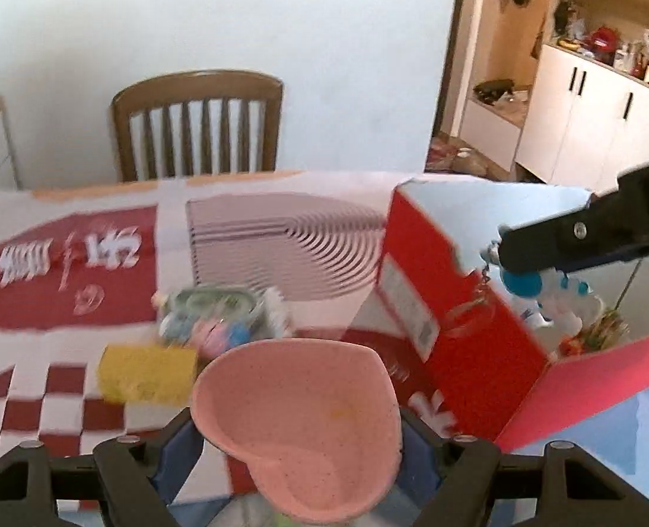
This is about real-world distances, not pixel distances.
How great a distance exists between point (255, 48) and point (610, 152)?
1792 millimetres

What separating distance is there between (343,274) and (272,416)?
12.01 inches

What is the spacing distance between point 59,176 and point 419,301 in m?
1.132

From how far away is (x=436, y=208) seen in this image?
39.9cm

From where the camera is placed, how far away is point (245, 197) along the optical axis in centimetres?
54.3

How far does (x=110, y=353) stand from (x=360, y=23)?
1.149m

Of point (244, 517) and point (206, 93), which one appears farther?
point (206, 93)

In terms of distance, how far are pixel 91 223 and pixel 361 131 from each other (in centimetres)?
100.8

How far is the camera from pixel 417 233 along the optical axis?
34.4 cm

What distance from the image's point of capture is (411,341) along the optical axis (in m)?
0.368

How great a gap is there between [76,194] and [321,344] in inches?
20.34

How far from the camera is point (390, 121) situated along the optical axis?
1339 mm

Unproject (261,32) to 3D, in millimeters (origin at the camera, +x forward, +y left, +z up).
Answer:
(1060, 156, 617)

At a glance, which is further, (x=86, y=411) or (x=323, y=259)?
(x=323, y=259)

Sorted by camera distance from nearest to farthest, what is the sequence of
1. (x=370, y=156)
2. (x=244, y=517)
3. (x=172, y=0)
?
(x=244, y=517)
(x=172, y=0)
(x=370, y=156)

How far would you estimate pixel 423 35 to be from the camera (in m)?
1.191

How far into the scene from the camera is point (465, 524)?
6.3cm

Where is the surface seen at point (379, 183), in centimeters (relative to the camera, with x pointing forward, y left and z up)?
(62.3, -7.9, 11.4)

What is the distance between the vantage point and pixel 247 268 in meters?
0.424

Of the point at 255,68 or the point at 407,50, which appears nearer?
the point at 255,68

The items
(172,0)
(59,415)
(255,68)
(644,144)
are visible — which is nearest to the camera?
(59,415)

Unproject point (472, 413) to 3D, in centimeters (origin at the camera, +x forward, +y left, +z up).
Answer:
(28.7, -10.5, -10.2)

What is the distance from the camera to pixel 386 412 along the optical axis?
13.1 centimetres
